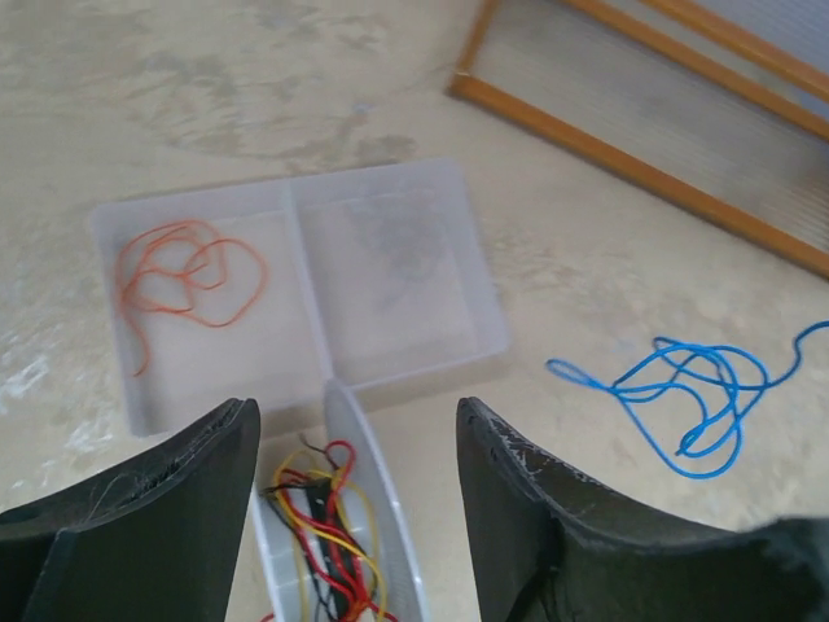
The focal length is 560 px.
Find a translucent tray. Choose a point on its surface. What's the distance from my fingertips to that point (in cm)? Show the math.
Where the fingertips would meet: pixel (356, 410), depth ≈ 14.8 cm
Translucent tray: pixel (374, 311), depth ≈ 48.6 cm
Forward = object depth - fingertip depth = 48.6 - 14.8 = 33.8 cm
Right of the fingertips ≈ -0.1 cm
Down from the fingertips ≈ -2.9 cm
Straight-line distance = sqrt(forward^2 + right^2 + down^2) = sqrt(33.8^2 + (-0.1)^2 + (-2.9)^2) = 33.9 cm
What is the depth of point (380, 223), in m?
0.504
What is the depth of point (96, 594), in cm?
6.4
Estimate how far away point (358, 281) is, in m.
0.488
